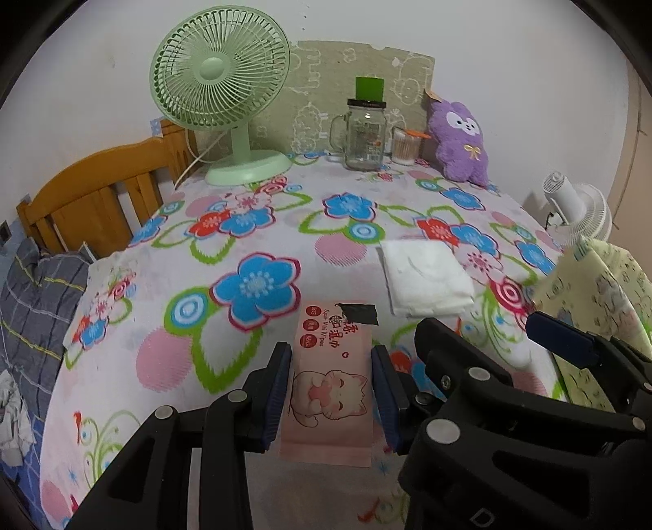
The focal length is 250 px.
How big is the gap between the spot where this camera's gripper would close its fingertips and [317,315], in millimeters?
20

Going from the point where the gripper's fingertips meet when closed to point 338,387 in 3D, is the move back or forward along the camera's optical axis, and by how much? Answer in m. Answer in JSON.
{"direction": "back", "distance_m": 0.024}

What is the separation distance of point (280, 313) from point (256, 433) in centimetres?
13.7

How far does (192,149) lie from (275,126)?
0.666 ft

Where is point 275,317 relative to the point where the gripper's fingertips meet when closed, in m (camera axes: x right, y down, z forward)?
(-0.042, -0.009, 0.064)

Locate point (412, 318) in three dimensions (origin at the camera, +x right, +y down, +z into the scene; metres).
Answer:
(0.068, 0.027, 0.196)

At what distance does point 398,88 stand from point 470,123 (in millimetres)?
182

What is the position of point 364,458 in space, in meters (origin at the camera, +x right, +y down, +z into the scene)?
(0.015, 0.074, 0.088)

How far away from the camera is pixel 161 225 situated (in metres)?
0.30

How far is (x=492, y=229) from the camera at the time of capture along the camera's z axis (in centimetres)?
31.0

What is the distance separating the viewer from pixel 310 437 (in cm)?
9.3

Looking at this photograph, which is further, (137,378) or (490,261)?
(490,261)

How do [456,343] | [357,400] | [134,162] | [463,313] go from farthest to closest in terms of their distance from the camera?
[134,162]
[463,313]
[357,400]
[456,343]

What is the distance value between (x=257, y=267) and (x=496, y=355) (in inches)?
9.08

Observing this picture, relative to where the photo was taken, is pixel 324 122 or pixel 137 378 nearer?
pixel 137 378

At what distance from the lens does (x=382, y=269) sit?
0.24 m

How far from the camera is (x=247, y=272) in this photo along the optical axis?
0.23 m

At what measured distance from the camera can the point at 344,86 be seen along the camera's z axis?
0.42 meters

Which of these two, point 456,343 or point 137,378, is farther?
point 137,378

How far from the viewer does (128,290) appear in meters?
0.21

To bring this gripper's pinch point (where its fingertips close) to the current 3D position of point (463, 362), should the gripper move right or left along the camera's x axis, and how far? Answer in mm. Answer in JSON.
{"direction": "right", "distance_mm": 47}

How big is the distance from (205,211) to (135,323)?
0.668ft

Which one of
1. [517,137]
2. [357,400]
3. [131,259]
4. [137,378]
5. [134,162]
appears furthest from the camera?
[517,137]

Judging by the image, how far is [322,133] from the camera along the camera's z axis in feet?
1.65

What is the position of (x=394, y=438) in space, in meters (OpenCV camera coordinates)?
(0.020, 0.047, 0.066)

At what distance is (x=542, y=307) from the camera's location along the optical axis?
17.4 centimetres

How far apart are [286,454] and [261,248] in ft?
0.69
